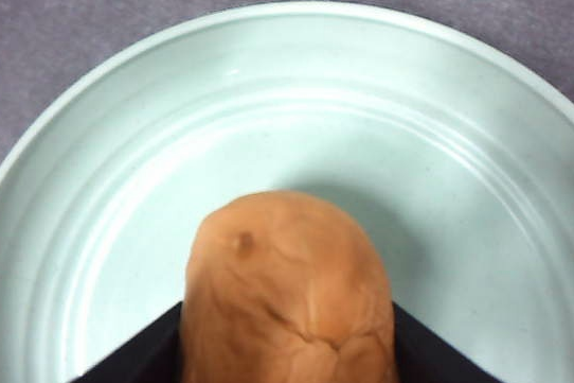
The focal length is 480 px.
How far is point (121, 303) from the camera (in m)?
0.150
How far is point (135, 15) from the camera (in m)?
0.167
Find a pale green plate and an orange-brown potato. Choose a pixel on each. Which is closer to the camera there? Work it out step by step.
Pale green plate: at (474, 175), depth ≈ 13.5 cm
Orange-brown potato: at (290, 375), depth ≈ 8.8 cm
Depths: 8.8 < 13.5
Answer: orange-brown potato
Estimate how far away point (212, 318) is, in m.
0.094
